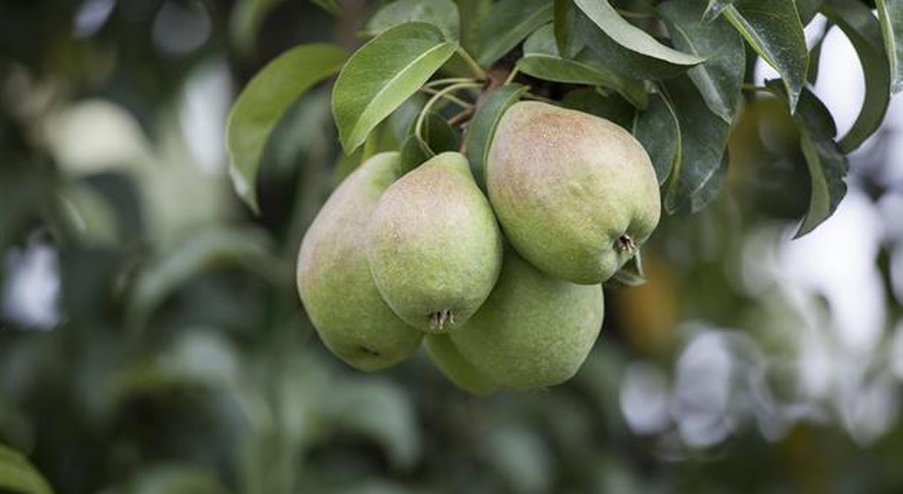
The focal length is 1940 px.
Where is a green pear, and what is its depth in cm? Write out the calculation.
Location: (351, 277)
Edges: (349, 176), (360, 368)
Apparent size = sqrt((360 - 349)**2 + (368 - 176)**2) = 192 px
Real size ~ 8.3 cm
Distance = focal length * real size / apparent size = 1940 * 8.3 / 192 = 83.9 cm
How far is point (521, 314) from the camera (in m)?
0.805
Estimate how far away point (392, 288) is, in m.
0.786
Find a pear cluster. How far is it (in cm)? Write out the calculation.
Location: (483, 251)
Edges: (311, 317), (655, 185)
Apparent size = sqrt((655 - 311)**2 + (317 - 185)**2) = 368 px
Real size ~ 15.1 cm
Distance = focal length * real size / apparent size = 1940 * 15.1 / 368 = 79.6 cm
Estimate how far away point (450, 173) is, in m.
0.801
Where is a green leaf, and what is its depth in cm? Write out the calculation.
Location: (271, 108)
Edges: (230, 175), (313, 45)
Apparent size = sqrt((313 - 230)**2 + (175 - 45)**2) = 154 px
Real size ~ 7.6 cm
Distance = focal length * real size / apparent size = 1940 * 7.6 / 154 = 95.7 cm
